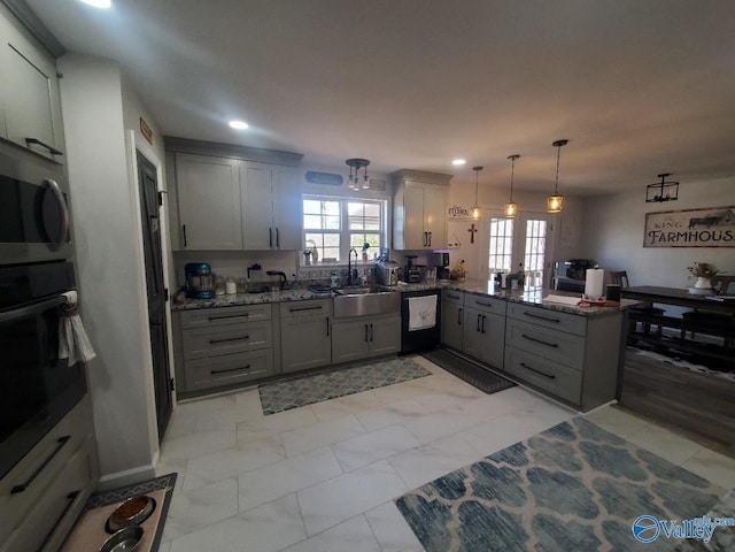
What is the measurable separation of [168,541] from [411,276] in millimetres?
3315

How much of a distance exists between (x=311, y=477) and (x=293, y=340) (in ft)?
4.59

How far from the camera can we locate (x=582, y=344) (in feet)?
7.82

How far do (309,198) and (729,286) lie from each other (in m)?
5.80

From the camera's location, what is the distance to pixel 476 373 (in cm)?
318

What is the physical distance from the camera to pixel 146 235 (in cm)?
194

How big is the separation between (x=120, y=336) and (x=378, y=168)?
10.5 feet

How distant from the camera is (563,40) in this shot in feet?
4.71

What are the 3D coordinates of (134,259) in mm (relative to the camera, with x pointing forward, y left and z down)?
(1695, 1328, -95)

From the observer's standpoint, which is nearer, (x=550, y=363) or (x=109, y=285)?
(x=109, y=285)

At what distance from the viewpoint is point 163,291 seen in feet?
7.66

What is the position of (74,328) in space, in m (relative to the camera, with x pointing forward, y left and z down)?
(1.40, 1.38, 0.25)

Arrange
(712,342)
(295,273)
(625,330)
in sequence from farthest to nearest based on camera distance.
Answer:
(712,342) → (295,273) → (625,330)

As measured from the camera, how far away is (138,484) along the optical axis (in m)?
1.77

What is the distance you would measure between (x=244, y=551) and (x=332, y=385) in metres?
1.58

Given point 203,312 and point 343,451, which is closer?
point 343,451

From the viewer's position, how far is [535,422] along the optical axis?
92.6 inches

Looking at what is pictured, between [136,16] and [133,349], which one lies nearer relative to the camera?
[136,16]

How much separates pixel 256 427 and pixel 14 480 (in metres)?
1.37

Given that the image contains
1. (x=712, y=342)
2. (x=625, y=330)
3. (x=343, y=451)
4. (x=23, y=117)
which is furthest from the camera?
(x=712, y=342)

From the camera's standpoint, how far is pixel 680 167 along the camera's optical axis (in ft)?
12.7

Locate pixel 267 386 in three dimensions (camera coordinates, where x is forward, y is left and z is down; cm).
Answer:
(292, 99, 109)

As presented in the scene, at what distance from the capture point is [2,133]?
109 cm
